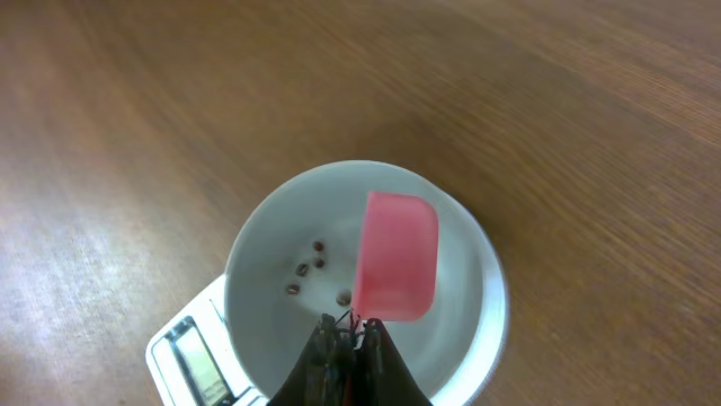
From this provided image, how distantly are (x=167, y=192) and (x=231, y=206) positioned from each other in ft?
0.223

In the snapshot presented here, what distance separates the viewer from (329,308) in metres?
0.205

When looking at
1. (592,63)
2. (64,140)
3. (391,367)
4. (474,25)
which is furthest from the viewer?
(64,140)

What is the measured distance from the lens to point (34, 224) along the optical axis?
0.337 metres

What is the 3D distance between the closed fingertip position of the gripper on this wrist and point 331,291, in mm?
115

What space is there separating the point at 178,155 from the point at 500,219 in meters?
0.280

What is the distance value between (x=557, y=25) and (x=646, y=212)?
17.3cm

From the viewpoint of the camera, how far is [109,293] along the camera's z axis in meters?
0.289

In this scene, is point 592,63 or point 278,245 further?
point 592,63

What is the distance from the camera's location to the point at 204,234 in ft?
0.960

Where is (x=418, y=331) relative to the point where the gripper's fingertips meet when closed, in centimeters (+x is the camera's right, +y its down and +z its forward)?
(3.2, 3.2, 9.5)

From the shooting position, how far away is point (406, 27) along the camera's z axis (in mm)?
340

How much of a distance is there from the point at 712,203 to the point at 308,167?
27.2 centimetres

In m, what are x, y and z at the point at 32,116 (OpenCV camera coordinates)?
(-0.363, -0.096, 0.404)

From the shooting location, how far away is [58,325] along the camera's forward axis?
28.8cm

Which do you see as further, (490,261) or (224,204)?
(224,204)

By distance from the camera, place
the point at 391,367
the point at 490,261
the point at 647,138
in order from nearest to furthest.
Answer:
the point at 391,367, the point at 490,261, the point at 647,138

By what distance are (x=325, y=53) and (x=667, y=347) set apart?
334mm

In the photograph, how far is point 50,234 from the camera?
32.8 centimetres

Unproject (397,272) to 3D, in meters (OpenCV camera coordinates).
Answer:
(0.012, 0.020, 0.107)

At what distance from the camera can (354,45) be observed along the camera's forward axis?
344 millimetres

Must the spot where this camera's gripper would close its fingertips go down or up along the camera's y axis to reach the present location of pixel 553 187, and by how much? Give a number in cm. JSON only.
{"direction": "up", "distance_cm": 4.5}

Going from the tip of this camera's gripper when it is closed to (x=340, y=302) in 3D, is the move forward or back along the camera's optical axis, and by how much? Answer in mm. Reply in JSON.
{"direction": "forward", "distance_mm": 108}

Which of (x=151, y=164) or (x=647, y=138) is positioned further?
(x=151, y=164)

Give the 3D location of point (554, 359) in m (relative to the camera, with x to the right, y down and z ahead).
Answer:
(0.113, 0.090, 0.208)

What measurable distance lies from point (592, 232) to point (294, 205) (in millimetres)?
188

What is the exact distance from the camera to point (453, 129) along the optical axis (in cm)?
28.4
